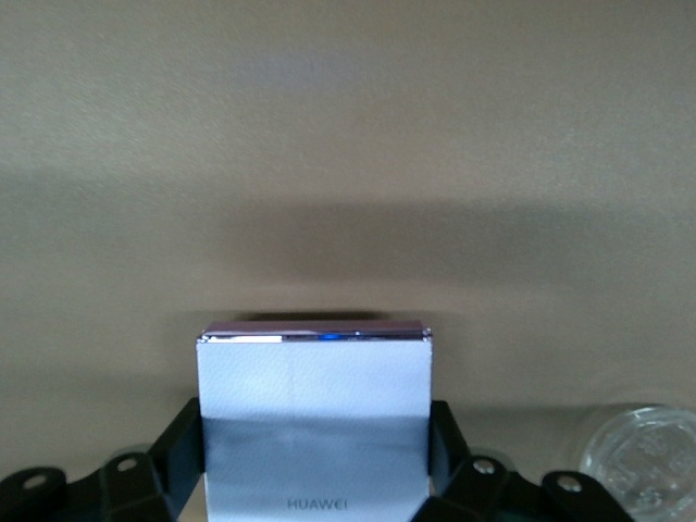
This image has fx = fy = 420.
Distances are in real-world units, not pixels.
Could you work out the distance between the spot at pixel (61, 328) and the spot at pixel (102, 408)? approx. 3.4 centimetres
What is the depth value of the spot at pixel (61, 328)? approx. 15.5 centimetres
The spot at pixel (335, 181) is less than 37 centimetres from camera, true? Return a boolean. true
